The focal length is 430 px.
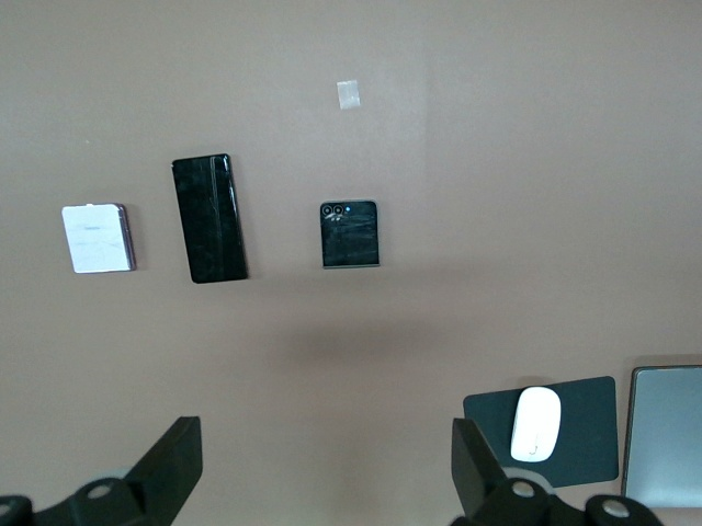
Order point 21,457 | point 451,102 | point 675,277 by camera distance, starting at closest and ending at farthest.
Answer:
point 451,102
point 675,277
point 21,457

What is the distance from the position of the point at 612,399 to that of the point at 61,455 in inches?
30.66

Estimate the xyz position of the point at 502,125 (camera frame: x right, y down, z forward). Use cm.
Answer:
(17.7, -17.0, 50.4)

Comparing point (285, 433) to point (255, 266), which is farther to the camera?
point (285, 433)

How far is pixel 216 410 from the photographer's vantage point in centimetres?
59.0

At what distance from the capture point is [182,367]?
0.578 m

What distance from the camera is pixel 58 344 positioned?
57.5 cm

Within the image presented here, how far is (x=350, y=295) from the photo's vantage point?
0.552 metres

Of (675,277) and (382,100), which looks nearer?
(382,100)

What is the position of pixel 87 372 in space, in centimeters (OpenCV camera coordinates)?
(-37.0, 14.4, 58.3)

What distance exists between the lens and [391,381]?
1.886 feet

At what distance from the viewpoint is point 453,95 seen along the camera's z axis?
498 mm

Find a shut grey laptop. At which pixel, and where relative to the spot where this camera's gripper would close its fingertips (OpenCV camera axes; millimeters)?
(667, 433), offset (436, 163, 409)

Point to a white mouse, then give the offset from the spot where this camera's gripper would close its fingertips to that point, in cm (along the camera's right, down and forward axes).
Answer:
(536, 424), offset (25.3, 14.7, 39.7)

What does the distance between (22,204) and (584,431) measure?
800mm

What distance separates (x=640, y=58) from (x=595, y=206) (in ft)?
0.565

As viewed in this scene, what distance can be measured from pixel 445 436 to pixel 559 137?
418 mm

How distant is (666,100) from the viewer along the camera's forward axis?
0.494 meters

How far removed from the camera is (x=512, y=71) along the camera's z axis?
491 mm
